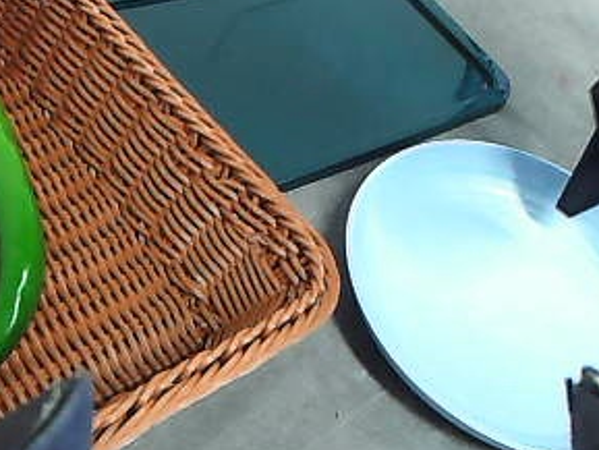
(1) What depth does the camera see the spot at pixel <191, 318> at? (Unit: inches)
Solution: 16.7 inches, roughly.
(2) What depth does the camera see the spot at pixel <112, 301> at? (Unit: inches)
Solution: 16.4 inches, roughly.
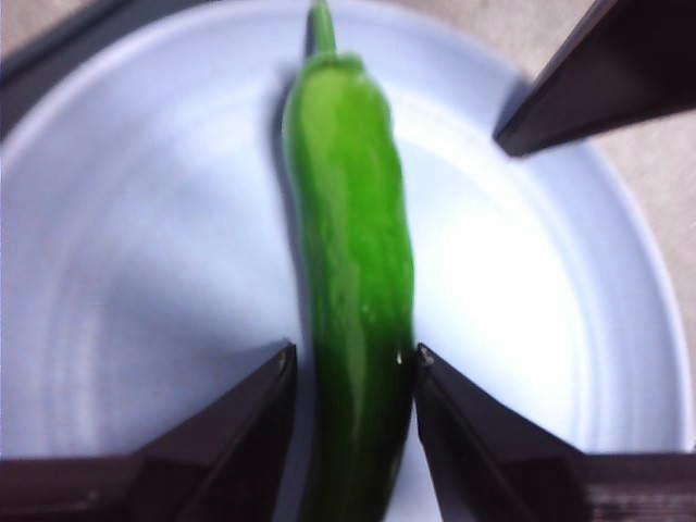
(3) What depth does the camera see the spot at pixel <170, 502> at? (Unit: inches)
Solution: 2.4 inches, roughly.
(4) What depth does the camera see the spot at pixel <377, 445> at? (Unit: inches)
Solution: 4.9 inches, roughly.
